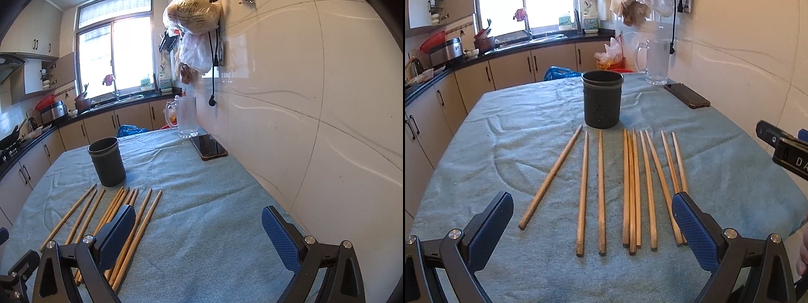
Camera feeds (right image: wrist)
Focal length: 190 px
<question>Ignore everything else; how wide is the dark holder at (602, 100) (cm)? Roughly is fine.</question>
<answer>7 cm.</answer>
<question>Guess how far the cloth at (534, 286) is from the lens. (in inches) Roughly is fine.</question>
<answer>5 in.</answer>
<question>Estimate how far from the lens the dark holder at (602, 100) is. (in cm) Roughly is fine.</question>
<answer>34 cm.</answer>
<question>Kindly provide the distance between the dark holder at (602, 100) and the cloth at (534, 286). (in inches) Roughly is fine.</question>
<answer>12 in.</answer>
